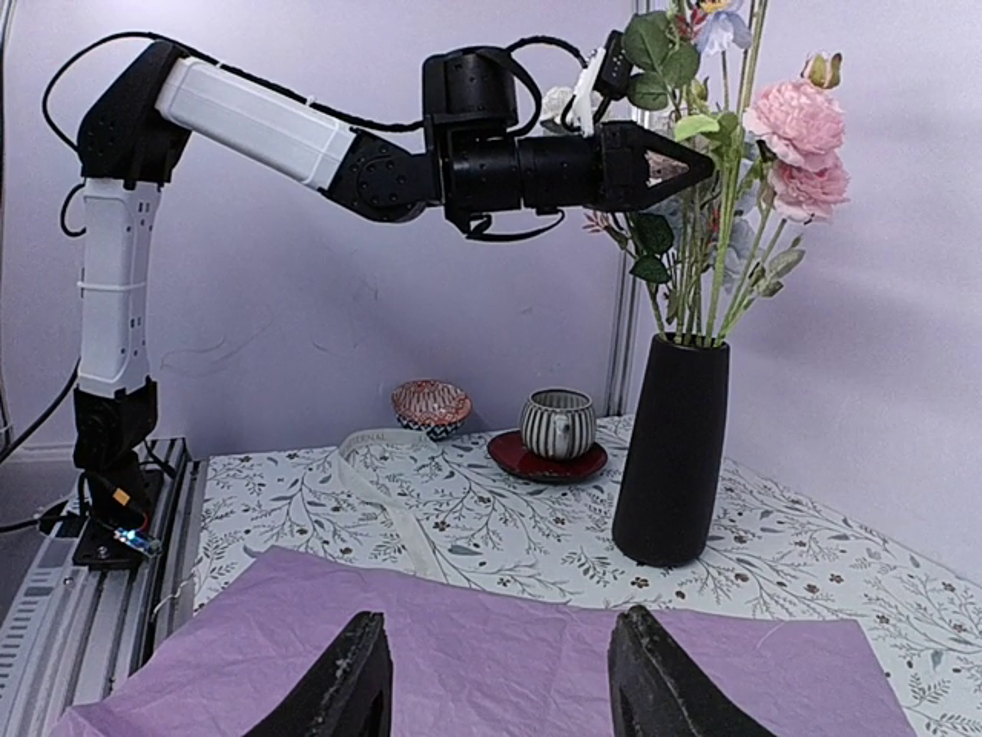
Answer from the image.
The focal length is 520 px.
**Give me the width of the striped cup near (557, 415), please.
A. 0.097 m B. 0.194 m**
A

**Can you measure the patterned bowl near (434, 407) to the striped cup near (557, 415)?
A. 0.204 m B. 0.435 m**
A

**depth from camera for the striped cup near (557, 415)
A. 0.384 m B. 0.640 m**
B

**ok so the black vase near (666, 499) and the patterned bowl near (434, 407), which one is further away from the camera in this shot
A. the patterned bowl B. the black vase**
A

